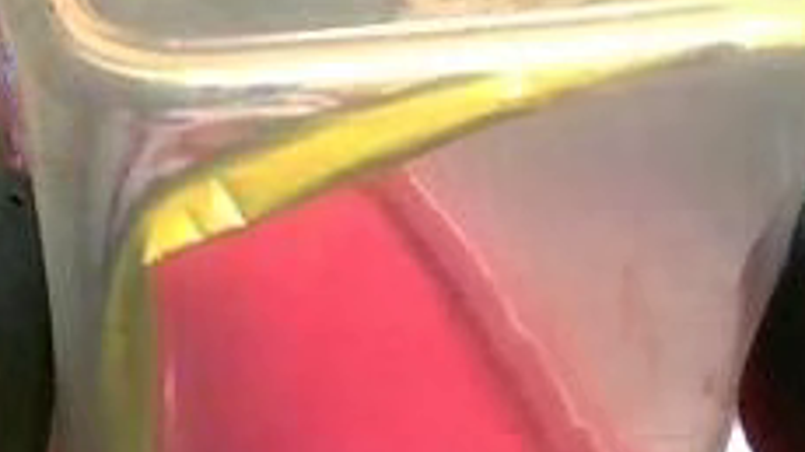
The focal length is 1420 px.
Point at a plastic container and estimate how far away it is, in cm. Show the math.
Location: (404, 85)
Endpoints: (49, 264), (793, 211)
Size in pixels = sqrt((793 - 49)^2 + (264 - 211)^2) = 746 px
Actual size ≈ 4.6 cm
Depth = focal length * actual size / size in pixels = 1420 * 4.6 / 746 = 8.8 cm
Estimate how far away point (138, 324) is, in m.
0.081
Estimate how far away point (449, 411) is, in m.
0.091
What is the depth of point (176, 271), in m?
0.080
